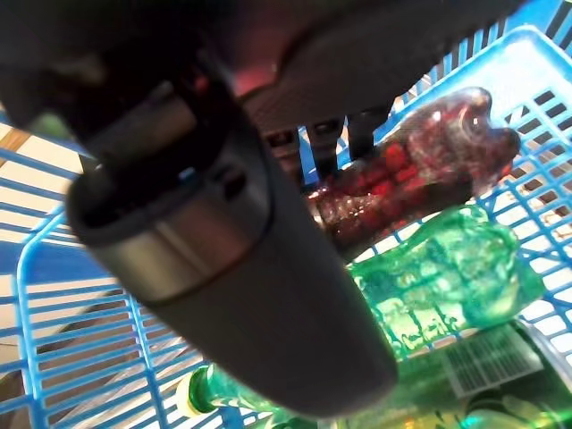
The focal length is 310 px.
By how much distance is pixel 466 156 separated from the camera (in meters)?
0.125

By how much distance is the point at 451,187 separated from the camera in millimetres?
128

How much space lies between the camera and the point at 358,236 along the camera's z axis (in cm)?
13.1

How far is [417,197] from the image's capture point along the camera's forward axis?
0.129 meters

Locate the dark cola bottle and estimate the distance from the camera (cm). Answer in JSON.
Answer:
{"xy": [393, 193], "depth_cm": 13.0}

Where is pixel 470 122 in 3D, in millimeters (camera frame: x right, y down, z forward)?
(83, -32, 124)

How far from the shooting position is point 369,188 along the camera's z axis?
0.132 m

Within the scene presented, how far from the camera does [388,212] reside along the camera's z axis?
0.427ft

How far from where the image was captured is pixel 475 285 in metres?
0.116

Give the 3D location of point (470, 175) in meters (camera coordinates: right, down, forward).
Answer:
(0.085, -0.011, 0.127)

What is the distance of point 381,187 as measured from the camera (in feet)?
0.430
